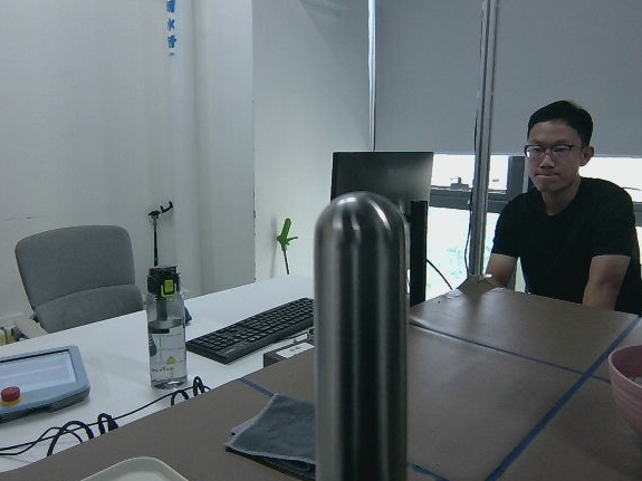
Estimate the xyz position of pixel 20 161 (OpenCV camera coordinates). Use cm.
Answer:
(-130.0, -34.3, 225.4)

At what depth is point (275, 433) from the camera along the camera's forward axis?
64.8 centimetres

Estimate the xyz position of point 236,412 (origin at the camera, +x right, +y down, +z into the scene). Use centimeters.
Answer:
(-11.5, 23.4, 70.7)

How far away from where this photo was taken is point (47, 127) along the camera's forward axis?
2.31m

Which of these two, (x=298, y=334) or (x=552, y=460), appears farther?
(x=298, y=334)

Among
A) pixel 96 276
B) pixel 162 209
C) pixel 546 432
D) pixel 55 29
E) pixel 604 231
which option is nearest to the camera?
pixel 546 432

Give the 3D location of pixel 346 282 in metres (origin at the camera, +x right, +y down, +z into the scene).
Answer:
(0.005, 0.008, 0.099)

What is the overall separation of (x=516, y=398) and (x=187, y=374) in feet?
1.98

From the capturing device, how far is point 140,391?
0.97m

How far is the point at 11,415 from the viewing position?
2.809ft

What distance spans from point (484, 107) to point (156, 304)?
2.931 feet

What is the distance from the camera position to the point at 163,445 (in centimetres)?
62.7

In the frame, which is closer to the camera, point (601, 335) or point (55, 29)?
point (601, 335)

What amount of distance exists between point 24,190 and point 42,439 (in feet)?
5.89

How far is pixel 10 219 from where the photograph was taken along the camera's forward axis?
7.387 ft

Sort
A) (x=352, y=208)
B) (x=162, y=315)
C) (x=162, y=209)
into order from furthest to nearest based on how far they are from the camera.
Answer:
(x=162, y=209) → (x=162, y=315) → (x=352, y=208)

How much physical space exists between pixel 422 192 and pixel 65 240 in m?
1.32

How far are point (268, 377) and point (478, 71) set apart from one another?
92.0 centimetres

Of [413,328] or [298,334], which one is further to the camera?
[298,334]

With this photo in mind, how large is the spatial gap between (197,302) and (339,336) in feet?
4.80

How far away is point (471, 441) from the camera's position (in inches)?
25.33

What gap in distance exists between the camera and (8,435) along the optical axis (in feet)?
2.67

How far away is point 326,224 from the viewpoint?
103 mm
